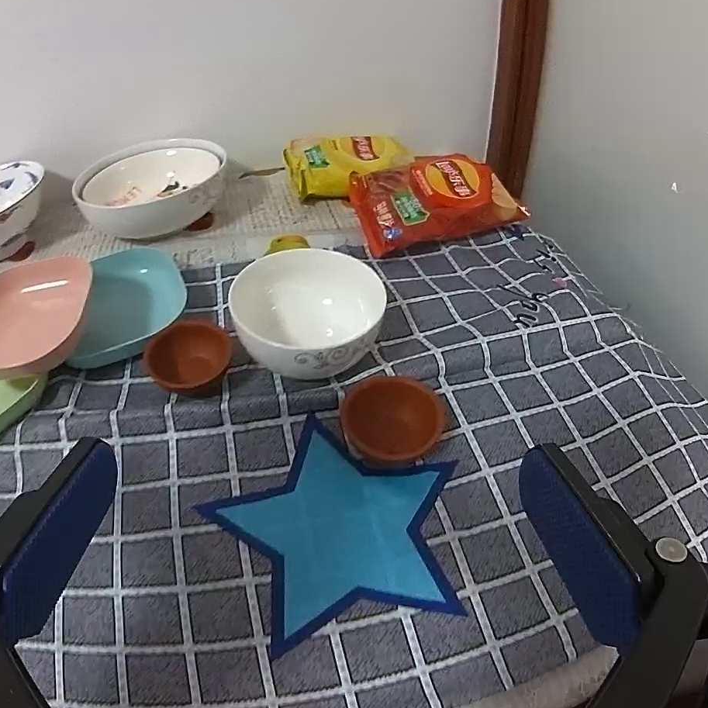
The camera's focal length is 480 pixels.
Input: How much is the width of the white bowl @ (x=305, y=309), in cm? A rough figure will do.
Output: 12
Input: Can you see whether the white bowl @ (x=305, y=309) or the red snack bag @ (x=447, y=197) is farther from the camera?
Output: red snack bag
Input: What's the distance from my viewpoint to the yellow snack bag @ (x=318, y=162), in cm? A rough figure will do.
Output: 58
Input: Please report the distance between the lens and the blue plate @ (x=137, y=295). [cm] A rough figure will do.
Output: 46
Input: distance from the white bowl @ (x=305, y=309) to the red snack bag @ (x=447, y=197), in cm? A rough figure will do.
Output: 22
